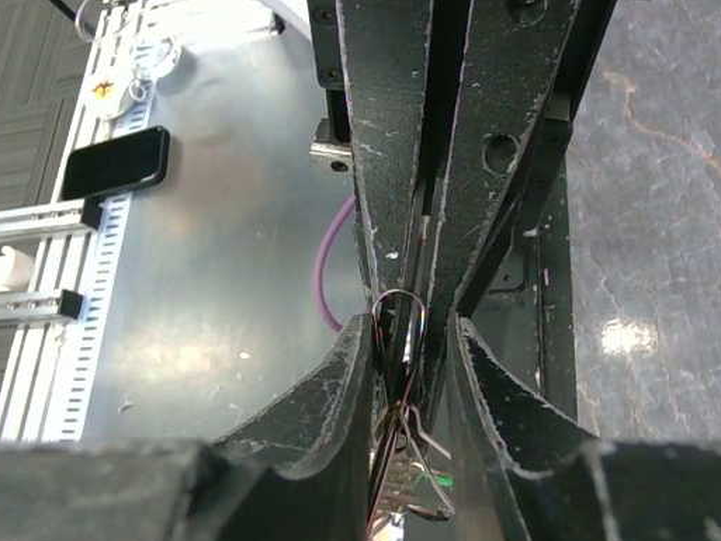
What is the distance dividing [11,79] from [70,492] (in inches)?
107.10

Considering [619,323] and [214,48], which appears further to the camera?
[214,48]

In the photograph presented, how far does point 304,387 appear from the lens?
0.331 ft

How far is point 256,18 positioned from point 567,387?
0.574 meters

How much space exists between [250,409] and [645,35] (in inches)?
20.52

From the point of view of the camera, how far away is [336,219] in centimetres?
61.8

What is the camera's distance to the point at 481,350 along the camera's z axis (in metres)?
0.116

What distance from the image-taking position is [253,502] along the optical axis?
42 mm

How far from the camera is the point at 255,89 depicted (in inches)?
28.39

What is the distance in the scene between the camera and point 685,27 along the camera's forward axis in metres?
0.541

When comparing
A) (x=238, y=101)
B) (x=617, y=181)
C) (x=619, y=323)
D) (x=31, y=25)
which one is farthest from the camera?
(x=31, y=25)

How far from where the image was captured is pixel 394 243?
0.479ft

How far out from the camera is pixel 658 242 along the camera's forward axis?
0.490 meters

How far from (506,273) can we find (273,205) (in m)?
0.265

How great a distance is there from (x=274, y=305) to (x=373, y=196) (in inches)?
18.94

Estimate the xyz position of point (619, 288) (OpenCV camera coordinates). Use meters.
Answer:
(0.218, 0.015, 0.491)

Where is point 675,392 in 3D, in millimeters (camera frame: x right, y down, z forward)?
(245, 95, 450)

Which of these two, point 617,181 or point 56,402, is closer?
point 617,181

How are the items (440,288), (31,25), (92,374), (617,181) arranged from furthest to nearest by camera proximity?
1. (31,25)
2. (92,374)
3. (617,181)
4. (440,288)

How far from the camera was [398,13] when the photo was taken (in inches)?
4.88

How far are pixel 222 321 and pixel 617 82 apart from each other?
0.454 m

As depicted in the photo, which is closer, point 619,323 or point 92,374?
point 619,323

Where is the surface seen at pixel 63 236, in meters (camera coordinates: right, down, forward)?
(-0.348, -0.040, 0.750)
